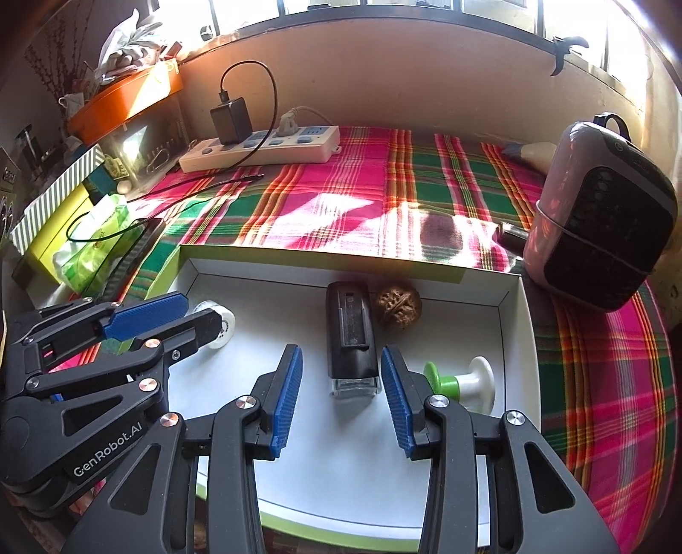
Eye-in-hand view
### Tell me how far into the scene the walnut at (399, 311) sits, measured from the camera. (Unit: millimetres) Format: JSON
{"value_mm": 140}

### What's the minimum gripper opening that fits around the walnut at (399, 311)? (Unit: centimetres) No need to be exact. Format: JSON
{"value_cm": 3}

